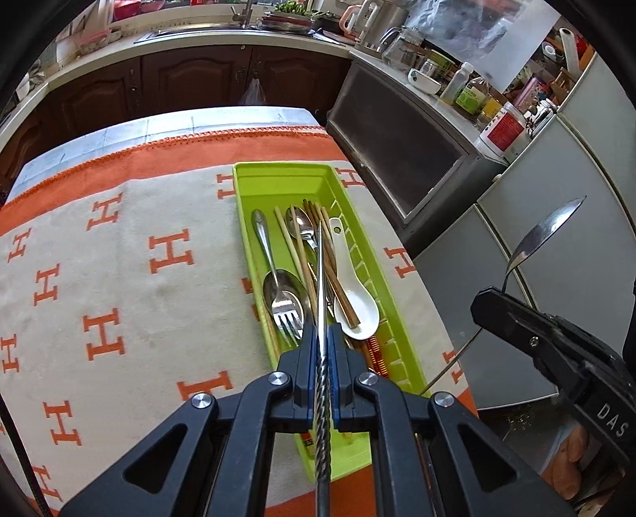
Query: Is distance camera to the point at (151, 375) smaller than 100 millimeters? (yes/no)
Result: no
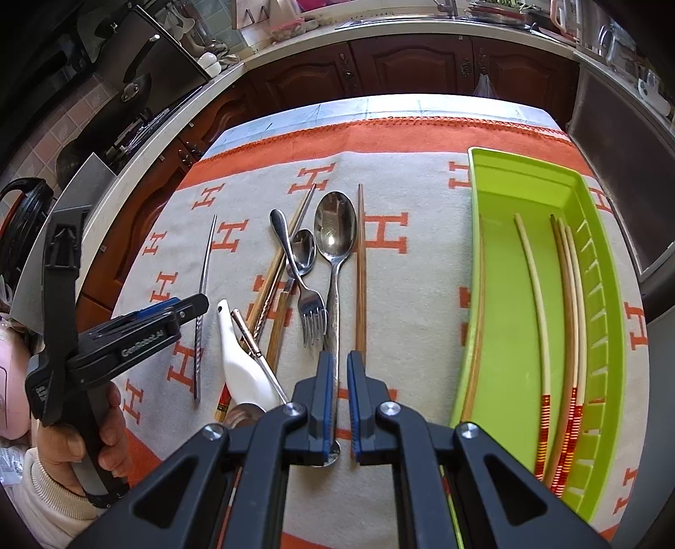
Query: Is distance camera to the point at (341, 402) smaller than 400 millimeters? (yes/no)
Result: yes
